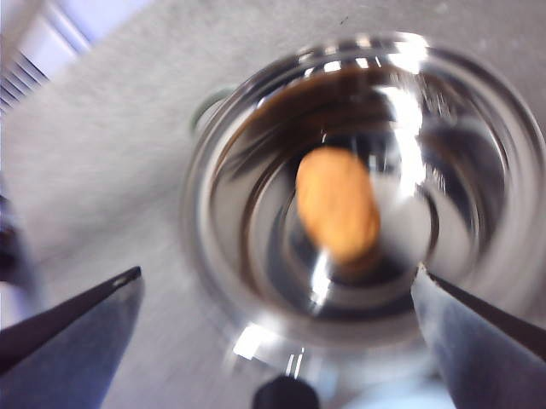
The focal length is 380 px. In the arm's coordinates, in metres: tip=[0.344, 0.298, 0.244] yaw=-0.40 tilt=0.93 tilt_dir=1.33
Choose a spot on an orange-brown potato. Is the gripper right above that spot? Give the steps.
Orange-brown potato: at (338, 213)
Where the gripper would land: (317, 341)
Offset right in the image ≈ 0.018 m
Offset up in the image ≈ 0.088 m
Image right, in the arm's axes = (cos(yaw), sin(yaw)) = (cos(-0.40), sin(-0.40)) = (0.921, -0.389)
Image up, in the arm's axes = (-sin(yaw), cos(yaw)) = (0.389, 0.921)
Move = offset right × image right + offset up × image up = 0.018 × (0.921, -0.389) + 0.088 × (0.389, 0.921) = (0.051, 0.074) m
New position = tip + move = (0.344, 0.298) + (0.051, 0.074) = (0.395, 0.372) m
Length of the move = √(0.051² + 0.074²) = 0.090 m
Lined up (within 0.02 m)? 0.090 ≥ 0.02, so no
